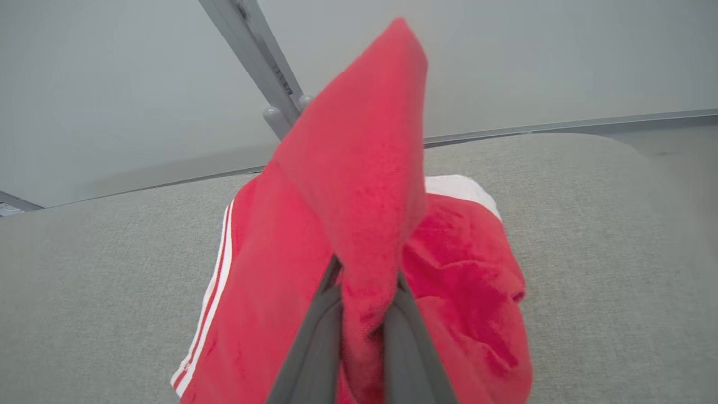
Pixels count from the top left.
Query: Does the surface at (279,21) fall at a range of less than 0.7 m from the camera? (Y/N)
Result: Y
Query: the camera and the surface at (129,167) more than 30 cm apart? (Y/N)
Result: Y
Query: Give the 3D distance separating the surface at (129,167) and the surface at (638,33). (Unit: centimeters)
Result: 99
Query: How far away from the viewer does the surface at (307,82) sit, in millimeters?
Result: 469
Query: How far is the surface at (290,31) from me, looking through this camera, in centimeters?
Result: 40
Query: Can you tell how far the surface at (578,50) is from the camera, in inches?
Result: 16
